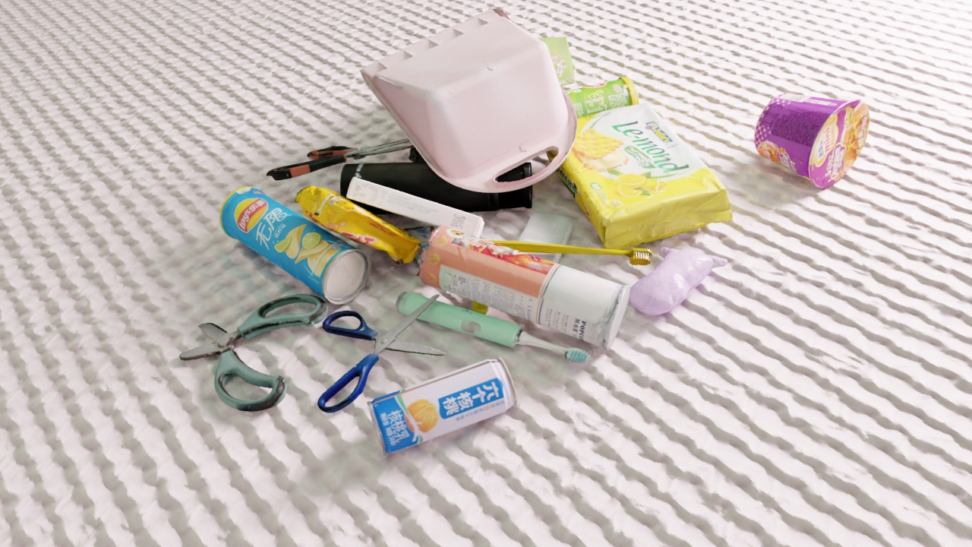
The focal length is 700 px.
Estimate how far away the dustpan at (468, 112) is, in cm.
91.1
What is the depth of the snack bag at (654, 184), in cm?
87.9
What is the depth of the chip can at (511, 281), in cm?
73.7
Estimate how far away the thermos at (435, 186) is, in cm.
91.2
